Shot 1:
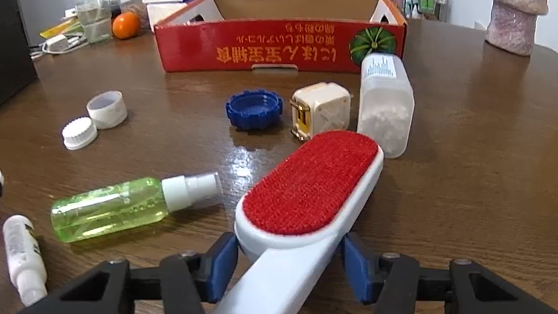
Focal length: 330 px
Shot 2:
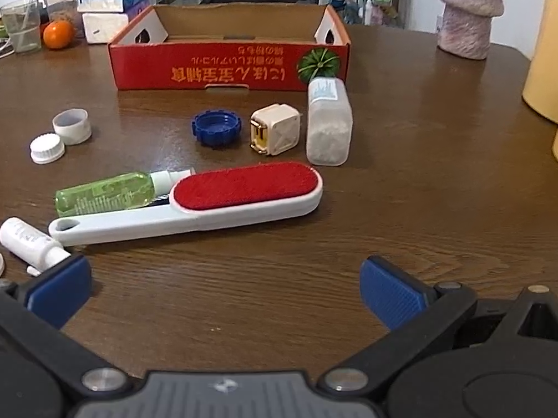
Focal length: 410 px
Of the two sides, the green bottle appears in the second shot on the left.
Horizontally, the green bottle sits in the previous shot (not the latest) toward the left.
